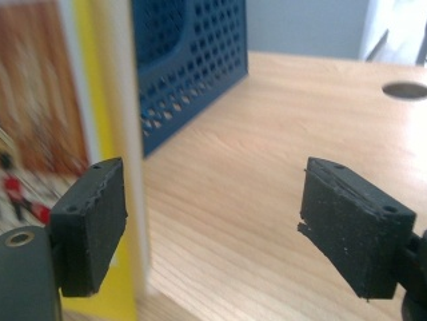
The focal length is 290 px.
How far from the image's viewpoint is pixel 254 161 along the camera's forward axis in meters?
0.296

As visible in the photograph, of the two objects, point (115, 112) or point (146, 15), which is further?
point (146, 15)

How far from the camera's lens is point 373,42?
196.5 cm

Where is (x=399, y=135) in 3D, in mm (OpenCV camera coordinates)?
(185, -25, 306)

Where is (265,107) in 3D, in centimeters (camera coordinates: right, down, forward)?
(6.7, -6.8, 37.9)

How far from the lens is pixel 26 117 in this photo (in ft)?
0.422

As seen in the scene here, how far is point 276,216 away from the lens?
0.784ft

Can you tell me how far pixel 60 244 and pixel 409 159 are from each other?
0.300 metres

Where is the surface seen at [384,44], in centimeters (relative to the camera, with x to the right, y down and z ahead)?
(125.9, -85.3, 224.1)

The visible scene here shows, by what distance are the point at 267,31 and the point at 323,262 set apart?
76.83 inches

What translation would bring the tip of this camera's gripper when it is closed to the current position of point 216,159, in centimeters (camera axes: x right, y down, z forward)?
(0.4, -0.7, 19.2)

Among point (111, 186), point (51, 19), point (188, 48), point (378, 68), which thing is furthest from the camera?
point (378, 68)

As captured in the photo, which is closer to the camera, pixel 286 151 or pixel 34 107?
pixel 34 107

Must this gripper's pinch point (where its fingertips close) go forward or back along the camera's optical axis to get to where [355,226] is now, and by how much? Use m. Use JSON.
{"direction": "back", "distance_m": 0.041}

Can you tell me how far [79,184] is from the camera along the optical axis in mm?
77

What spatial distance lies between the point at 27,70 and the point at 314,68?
1.397 feet

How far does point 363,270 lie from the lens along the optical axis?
7.0cm

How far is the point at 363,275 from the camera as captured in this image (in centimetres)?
7.0

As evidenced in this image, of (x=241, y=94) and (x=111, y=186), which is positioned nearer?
(x=111, y=186)

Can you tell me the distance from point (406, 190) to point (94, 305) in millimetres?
249

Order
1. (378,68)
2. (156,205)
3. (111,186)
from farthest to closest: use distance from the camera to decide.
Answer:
(378,68) > (156,205) > (111,186)

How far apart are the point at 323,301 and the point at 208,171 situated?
0.150 meters

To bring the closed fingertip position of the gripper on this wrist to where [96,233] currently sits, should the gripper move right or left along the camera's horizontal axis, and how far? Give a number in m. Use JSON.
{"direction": "left", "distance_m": 0.028}

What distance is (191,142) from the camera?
1.101ft

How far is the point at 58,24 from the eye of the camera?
0.115 metres

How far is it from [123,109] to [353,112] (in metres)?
0.298

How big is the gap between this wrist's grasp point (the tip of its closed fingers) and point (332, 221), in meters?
0.047
